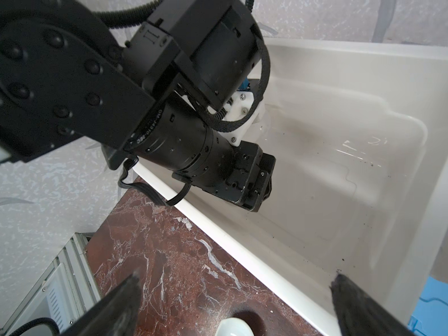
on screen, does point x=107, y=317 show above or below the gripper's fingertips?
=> below
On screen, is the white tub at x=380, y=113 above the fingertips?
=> yes
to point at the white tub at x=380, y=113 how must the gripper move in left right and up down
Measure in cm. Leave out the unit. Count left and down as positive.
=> -18.9, -4.1
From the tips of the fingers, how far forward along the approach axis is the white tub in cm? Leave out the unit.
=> 18.5
